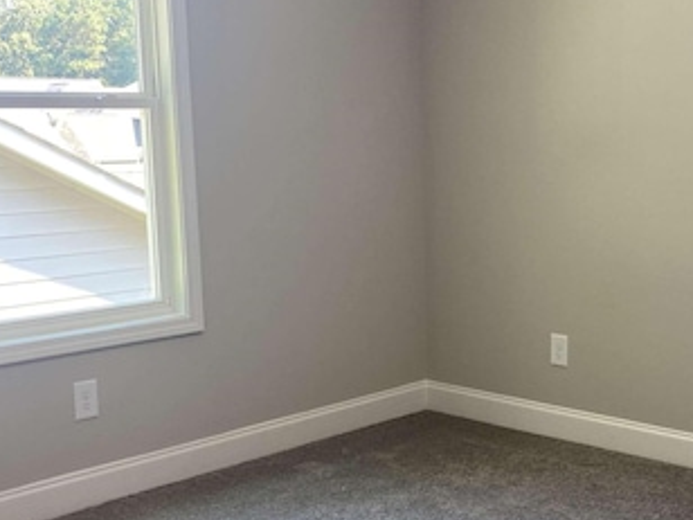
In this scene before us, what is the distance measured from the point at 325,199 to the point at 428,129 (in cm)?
63

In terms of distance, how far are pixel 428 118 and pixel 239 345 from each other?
1.31 m

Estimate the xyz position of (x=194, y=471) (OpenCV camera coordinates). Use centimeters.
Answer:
(-55, 77, 386)

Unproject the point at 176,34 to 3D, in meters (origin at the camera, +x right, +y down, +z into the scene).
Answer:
(-0.57, -0.77, 3.73)

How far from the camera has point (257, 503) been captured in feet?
11.6

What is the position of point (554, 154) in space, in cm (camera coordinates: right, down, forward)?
(81, -41, 403)

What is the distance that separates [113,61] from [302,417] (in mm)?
1505

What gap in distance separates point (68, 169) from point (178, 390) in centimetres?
85

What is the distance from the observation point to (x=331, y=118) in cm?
421

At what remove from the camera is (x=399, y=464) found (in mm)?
3859

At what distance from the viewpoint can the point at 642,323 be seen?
3.80 m

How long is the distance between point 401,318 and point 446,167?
0.68 meters

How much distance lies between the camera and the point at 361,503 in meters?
3.49

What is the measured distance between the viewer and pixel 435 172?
178 inches

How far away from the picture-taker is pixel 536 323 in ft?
13.7

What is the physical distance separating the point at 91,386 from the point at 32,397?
201 millimetres

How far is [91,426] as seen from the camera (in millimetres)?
3609

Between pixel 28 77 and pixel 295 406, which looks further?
pixel 295 406

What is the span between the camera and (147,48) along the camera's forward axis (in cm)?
376

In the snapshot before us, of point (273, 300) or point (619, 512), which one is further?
point (273, 300)

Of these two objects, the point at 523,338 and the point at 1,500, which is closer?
the point at 1,500
